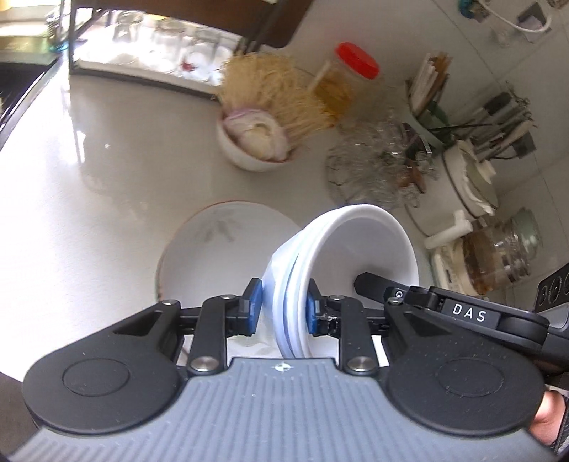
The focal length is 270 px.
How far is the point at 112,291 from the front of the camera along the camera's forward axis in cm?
22.6

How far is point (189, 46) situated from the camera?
0.344 m

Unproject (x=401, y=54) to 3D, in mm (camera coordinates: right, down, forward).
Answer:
(242, -348, 432)

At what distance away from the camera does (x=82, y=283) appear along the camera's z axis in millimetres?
210

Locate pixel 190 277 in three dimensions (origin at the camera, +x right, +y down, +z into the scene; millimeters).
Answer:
(-96, 55, 260)

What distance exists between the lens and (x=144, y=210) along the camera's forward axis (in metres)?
0.277

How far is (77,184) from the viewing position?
0.790ft

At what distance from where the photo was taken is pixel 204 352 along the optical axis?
0.066 m

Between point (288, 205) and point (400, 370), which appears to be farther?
point (288, 205)

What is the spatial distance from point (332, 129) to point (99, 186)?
447 millimetres

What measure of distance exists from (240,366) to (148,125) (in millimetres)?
357

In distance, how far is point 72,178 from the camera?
238mm

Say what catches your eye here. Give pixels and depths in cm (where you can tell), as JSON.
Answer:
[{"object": "red-lidded jar", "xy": [341, 82], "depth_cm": 42.9}, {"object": "white pot", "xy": [466, 186], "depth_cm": 43.4}, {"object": "glass kettle", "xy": [498, 252]}]

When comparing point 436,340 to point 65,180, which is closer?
point 436,340

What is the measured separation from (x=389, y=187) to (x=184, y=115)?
327mm

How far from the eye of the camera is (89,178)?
0.252 meters

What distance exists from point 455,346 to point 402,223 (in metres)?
0.512

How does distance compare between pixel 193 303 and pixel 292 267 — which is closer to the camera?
pixel 292 267
